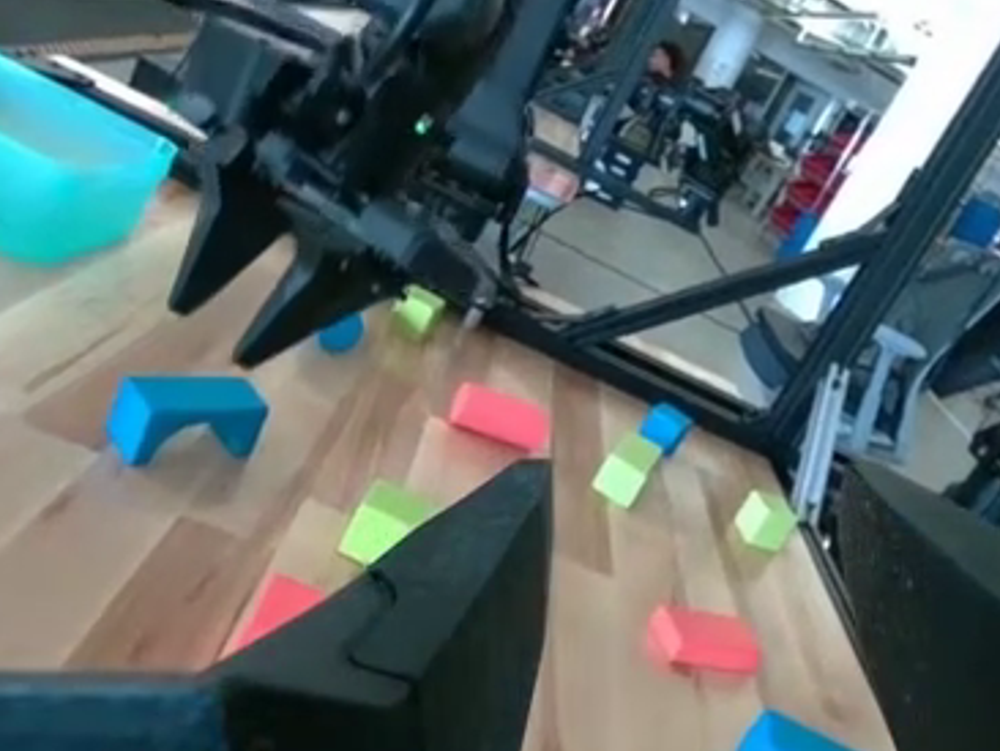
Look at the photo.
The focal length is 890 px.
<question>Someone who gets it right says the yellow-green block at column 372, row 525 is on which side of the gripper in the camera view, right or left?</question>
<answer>Left</answer>
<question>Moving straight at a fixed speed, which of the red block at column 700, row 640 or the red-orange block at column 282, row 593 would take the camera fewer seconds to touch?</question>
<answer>The red-orange block</answer>
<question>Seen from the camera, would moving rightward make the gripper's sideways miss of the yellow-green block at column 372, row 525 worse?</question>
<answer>Yes</answer>
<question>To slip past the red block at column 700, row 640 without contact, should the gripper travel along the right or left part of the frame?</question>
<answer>Left</answer>
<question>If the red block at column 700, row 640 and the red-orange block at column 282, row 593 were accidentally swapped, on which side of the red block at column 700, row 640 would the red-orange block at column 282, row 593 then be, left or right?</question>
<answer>Right</answer>
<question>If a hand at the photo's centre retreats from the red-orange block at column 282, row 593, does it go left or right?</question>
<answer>Right</answer>
